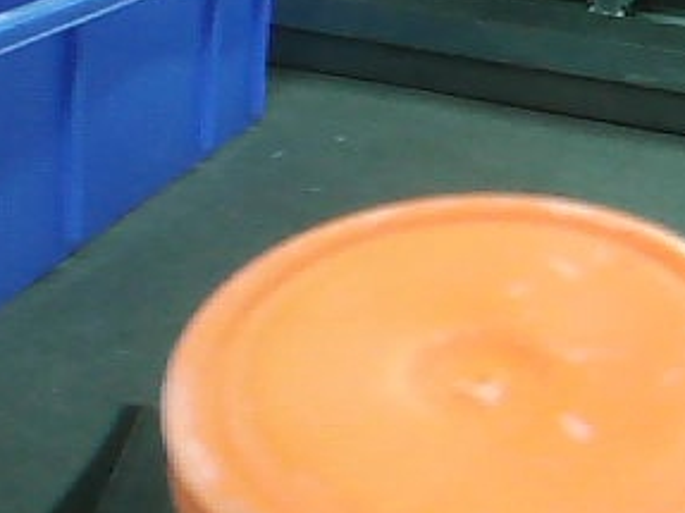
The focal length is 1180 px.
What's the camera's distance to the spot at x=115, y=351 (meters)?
~0.679 m.
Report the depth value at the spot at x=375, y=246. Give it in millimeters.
~99 mm.
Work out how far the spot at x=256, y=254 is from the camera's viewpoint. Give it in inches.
~31.3 in.
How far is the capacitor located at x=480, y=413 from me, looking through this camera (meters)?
~0.082 m.
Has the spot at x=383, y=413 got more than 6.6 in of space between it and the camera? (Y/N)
N.
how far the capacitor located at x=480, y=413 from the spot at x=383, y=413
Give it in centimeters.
~0.7 cm.
